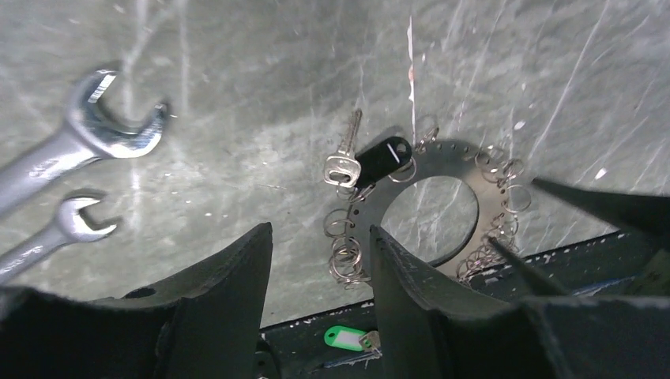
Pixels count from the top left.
With the gripper as reference, the silver key near column 344, row 162 sits to the right.
Measured sideways from the fingers, the position of the black tag near column 384, row 156 is 1.5in to the right.
Distance from the fingertips to the green tag near column 348, row 338: 7.9in.
